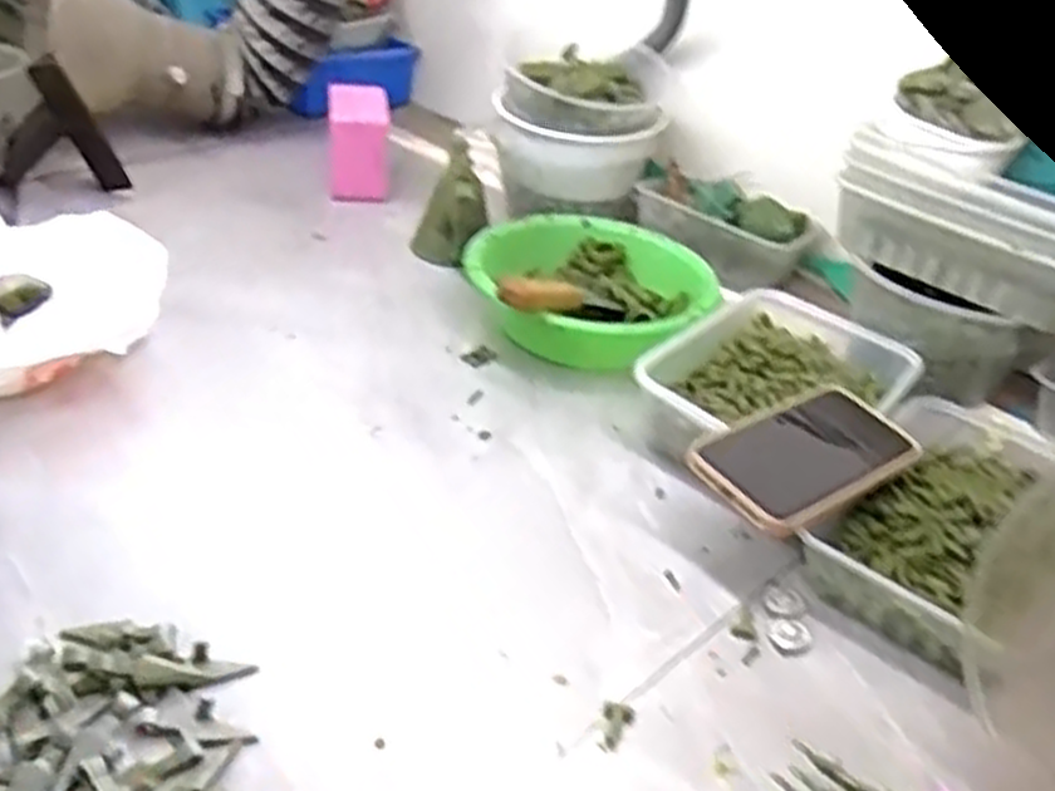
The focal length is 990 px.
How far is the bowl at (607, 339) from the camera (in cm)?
80.9
